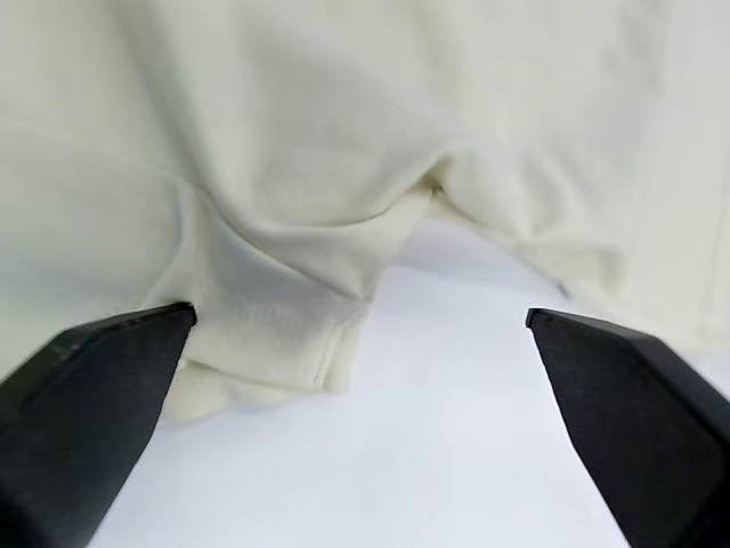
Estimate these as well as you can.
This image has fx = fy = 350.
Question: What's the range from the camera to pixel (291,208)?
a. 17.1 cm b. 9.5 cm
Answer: b

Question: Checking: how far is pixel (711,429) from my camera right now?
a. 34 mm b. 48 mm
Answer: b

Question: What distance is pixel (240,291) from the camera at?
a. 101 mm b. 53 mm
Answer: a

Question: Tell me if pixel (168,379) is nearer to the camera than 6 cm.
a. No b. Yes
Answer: a

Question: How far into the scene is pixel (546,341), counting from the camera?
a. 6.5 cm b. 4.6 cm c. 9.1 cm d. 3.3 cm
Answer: c

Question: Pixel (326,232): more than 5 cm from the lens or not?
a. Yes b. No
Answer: a

